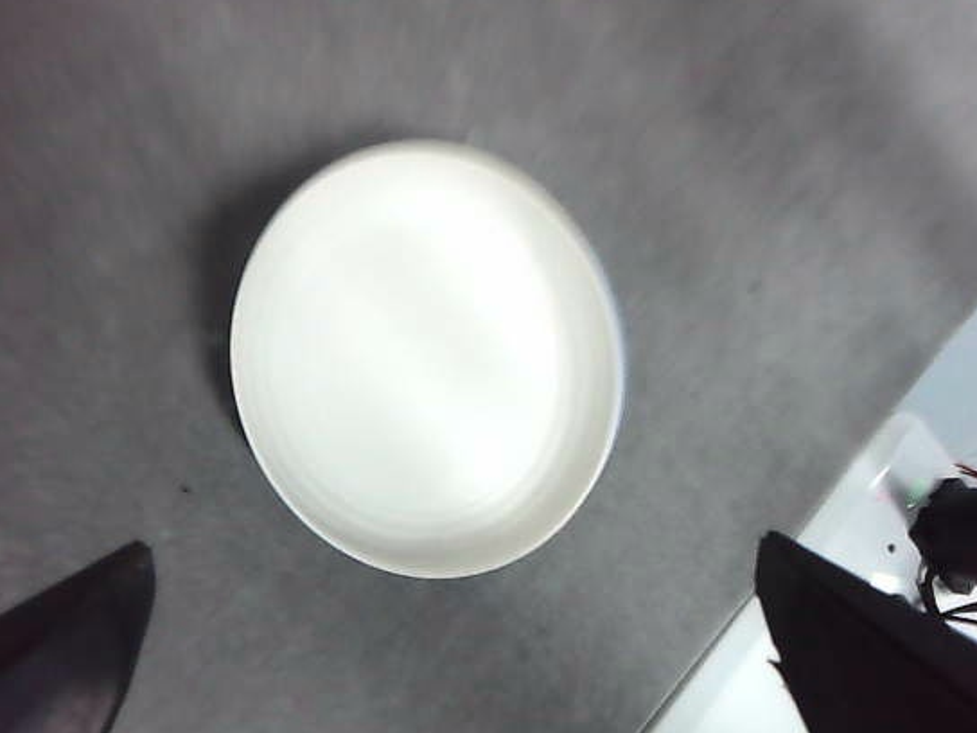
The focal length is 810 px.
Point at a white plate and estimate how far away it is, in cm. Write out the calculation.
Location: (430, 358)
Edge pixels: (329, 165), (524, 555)
Size in pixels = sqrt((524 - 329)^2 + (555 - 165)^2) = 436 px
Physical size ≈ 20.9 cm
Depth = focal length * physical size / size in pixels = 810 * 20.9 / 436 = 38.8 cm
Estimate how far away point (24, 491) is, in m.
0.342
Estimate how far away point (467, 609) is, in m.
0.412
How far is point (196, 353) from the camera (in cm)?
37.4
